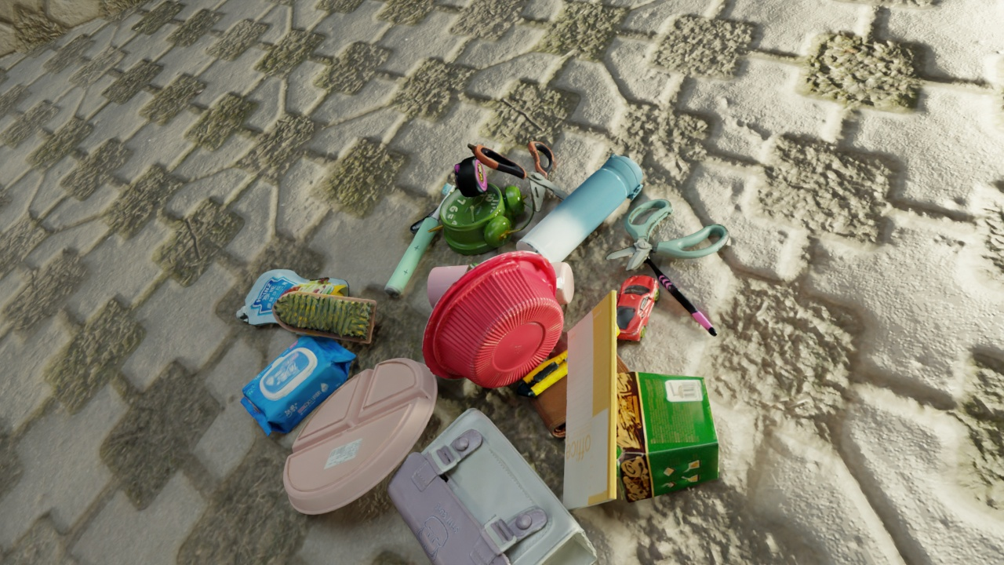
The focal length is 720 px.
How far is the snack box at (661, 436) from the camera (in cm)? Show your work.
Edge pixels: (647, 372), (647, 498)
True span ≈ 13.1 cm
Apparent span = 498 - 372 = 126 px
Depth = focal length * true span / apparent span = 720 * 13.1 / 126 = 74.9 cm
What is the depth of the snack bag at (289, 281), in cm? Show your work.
Edge pixels: (236, 318), (340, 279)
True span ≈ 17.5 cm
Apparent span = sqrt((340 - 236)^2 + (318 - 279)^2) = 111 px
Depth = focal length * true span / apparent span = 720 * 17.5 / 111 = 113.5 cm
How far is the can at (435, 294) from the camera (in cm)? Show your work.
Edge pixels: (451, 265), (440, 376)
True span ≈ 14.4 cm
Apparent span = sqrt((451 - 440)^2 + (376 - 265)^2) = 112 px
Depth = focal length * true span / apparent span = 720 * 14.4 / 112 = 92.6 cm
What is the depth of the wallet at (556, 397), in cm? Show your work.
Edge pixels: (617, 357), (548, 430)
True span ≈ 12.1 cm
Apparent span = sqrt((617 - 548)^2 + (430 - 357)^2) = 100 px
Depth = focal length * true span / apparent span = 720 * 12.1 / 100 = 87.1 cm
